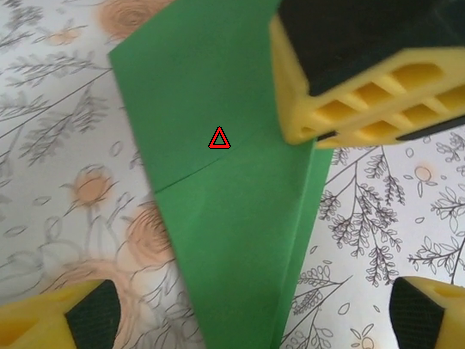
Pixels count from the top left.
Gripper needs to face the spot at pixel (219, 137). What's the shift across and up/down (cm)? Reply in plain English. Pointing the fingers straight at the spot at pixel (219, 137) calls for a shift of 1.4 cm left and 2.2 cm up.
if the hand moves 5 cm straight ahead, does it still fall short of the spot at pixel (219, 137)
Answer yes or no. Yes.
